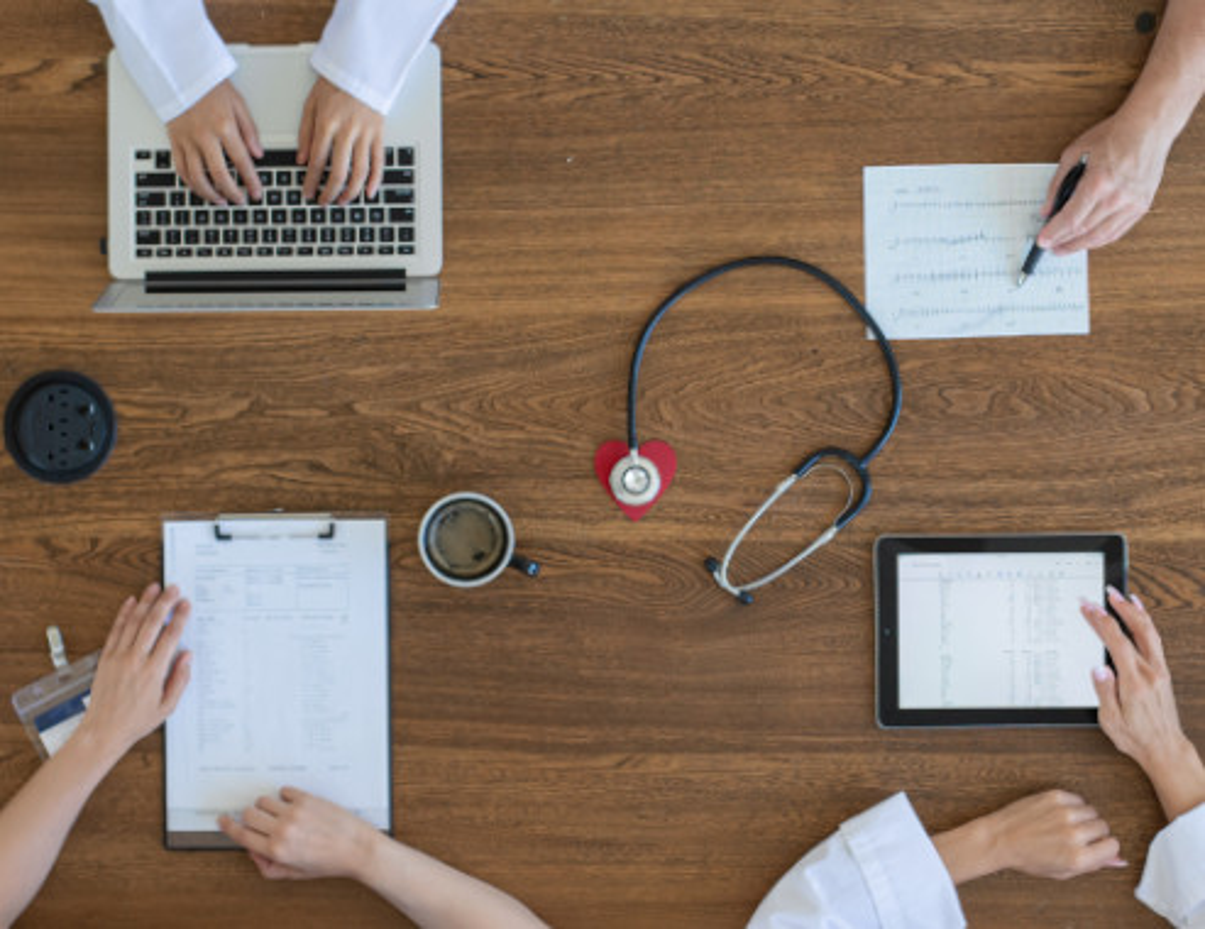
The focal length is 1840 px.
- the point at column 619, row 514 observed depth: 1.794 metres
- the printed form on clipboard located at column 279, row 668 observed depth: 1.789 metres
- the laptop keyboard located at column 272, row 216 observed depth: 1.770 metres
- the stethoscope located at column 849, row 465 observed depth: 1.790 metres
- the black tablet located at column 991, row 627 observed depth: 1.785 metres
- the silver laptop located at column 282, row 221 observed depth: 1.769 metres
